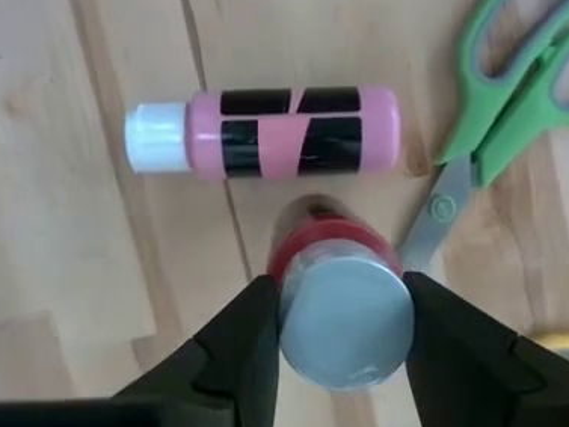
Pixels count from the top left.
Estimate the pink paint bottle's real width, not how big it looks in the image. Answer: 3.1 cm.
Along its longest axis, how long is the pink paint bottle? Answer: 10.0 cm.
